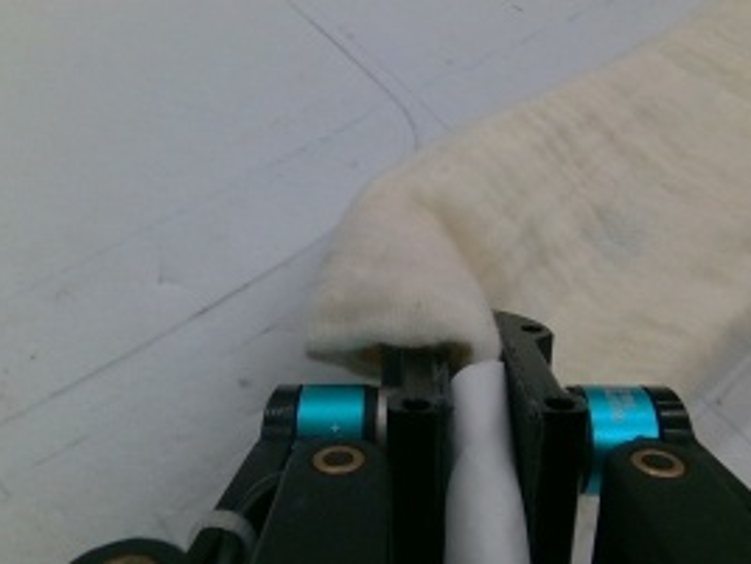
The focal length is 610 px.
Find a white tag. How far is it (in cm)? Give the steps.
Position in the image: (486, 506)
Edges: (446, 516), (525, 516)
Span in the image = 525 - 446 = 79 px
Actual span: about 1.1 cm
Depth = focal length * actual span / span in the image = 610 * 1.1 / 79 = 8.5 cm
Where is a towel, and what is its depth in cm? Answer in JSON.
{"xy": [651, 228], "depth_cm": 14.8}
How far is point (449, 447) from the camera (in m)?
0.088
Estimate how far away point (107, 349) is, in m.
0.118
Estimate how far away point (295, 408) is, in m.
0.085
